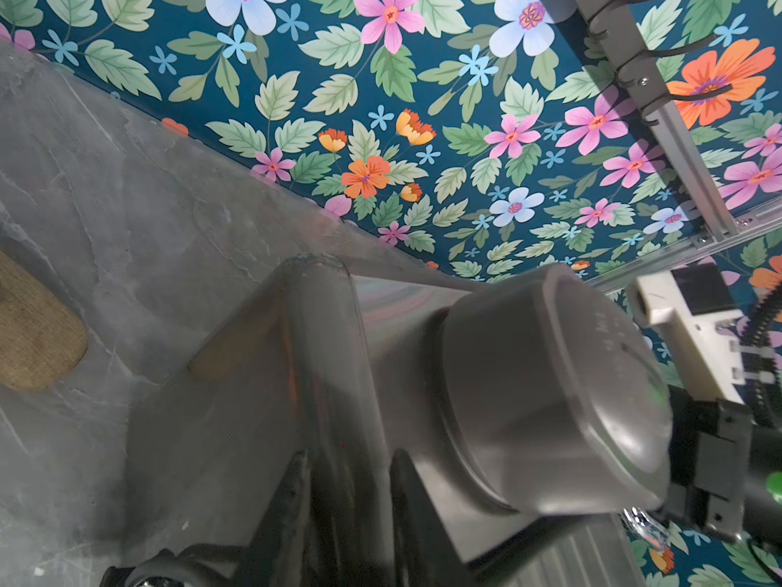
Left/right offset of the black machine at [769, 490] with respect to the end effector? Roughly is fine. That's 209 millimeters right.
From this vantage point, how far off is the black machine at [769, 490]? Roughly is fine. 184 millimeters from the camera.
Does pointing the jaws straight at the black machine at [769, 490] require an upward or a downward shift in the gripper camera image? Shift down.
